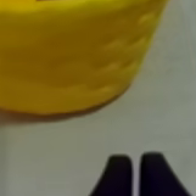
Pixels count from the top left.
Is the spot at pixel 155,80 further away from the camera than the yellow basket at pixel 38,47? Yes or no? yes
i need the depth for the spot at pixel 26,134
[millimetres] I'd estimate 339 millimetres.
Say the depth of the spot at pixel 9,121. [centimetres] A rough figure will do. It's 35 centimetres away.
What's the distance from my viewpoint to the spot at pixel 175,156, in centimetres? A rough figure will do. Close to 32 centimetres.
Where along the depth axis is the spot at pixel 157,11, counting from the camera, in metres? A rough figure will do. About 0.29 metres.
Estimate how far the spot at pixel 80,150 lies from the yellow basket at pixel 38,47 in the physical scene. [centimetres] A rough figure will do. Around 9 centimetres.
